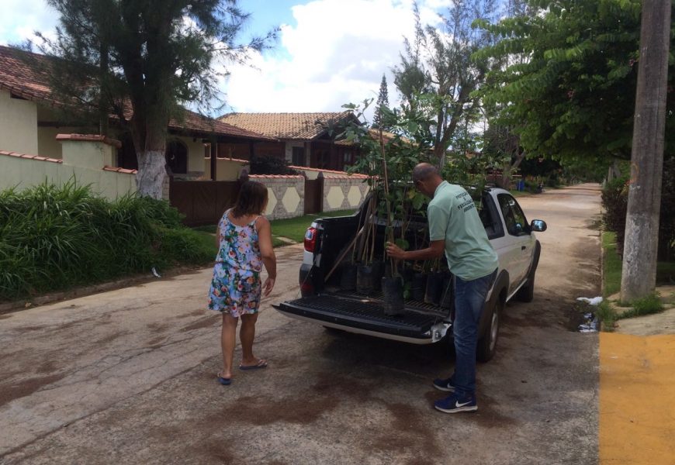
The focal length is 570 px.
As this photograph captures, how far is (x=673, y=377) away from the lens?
459cm

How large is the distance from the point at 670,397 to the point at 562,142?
5.27 metres

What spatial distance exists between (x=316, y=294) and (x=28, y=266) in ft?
14.7

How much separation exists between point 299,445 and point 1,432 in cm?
191

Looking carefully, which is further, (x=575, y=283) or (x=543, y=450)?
(x=575, y=283)

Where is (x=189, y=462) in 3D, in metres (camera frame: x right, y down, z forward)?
(-0.85, 1.32, 3.27)

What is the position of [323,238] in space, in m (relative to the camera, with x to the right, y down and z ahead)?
(-0.13, 0.05, 5.30)

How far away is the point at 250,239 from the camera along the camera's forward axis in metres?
4.39

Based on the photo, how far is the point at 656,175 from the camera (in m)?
6.62

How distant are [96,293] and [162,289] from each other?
894 millimetres

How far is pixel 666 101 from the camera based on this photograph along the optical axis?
290 inches

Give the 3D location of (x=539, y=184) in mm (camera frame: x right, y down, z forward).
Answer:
(16041, -3849, 45031)

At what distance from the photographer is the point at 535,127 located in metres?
8.60

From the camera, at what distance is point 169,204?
38.0 ft

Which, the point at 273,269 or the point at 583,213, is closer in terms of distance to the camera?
the point at 273,269

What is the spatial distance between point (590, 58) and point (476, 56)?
4.91 ft

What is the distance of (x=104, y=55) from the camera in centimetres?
1095

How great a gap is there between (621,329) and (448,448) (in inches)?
140

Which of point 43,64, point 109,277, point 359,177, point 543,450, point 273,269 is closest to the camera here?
point 543,450

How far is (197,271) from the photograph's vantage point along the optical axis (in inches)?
385

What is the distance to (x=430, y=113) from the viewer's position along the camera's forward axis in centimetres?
539

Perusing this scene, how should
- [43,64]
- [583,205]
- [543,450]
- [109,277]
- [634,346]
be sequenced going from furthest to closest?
[583,205], [43,64], [109,277], [634,346], [543,450]

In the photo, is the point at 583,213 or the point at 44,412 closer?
the point at 44,412
